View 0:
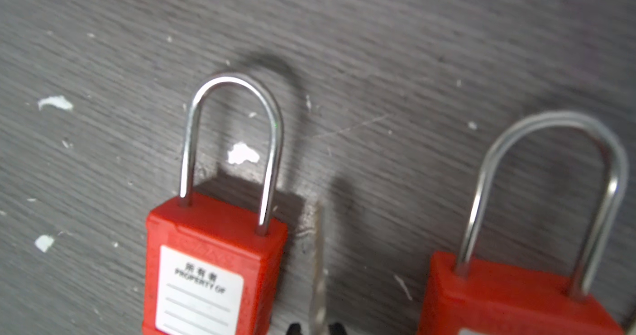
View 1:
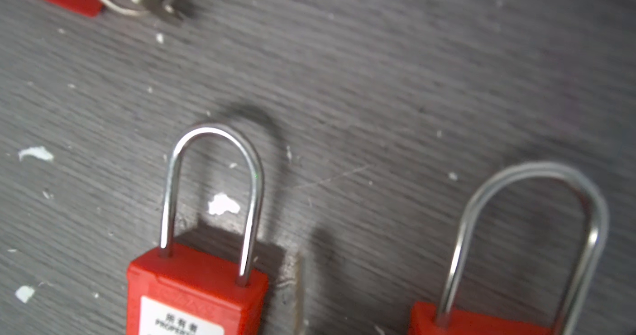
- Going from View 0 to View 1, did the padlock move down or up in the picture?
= down
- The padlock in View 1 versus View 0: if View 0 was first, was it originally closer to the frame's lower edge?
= no
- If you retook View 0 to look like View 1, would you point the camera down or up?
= up
